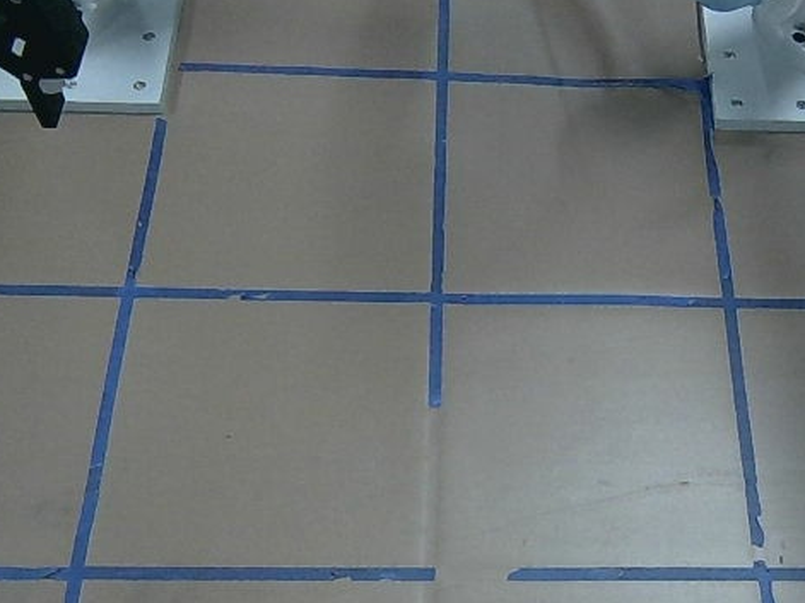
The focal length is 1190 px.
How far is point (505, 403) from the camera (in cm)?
92.5
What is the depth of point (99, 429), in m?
0.899
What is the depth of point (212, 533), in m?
0.861
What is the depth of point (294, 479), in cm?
88.4
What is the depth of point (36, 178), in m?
1.015
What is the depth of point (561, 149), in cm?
105.0
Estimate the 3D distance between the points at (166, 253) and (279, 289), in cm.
10.1
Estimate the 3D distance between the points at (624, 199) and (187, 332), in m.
0.384
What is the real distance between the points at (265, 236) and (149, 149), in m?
0.144
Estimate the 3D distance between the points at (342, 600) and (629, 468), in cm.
23.4
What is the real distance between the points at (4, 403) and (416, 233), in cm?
35.0
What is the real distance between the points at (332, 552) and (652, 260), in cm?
36.2
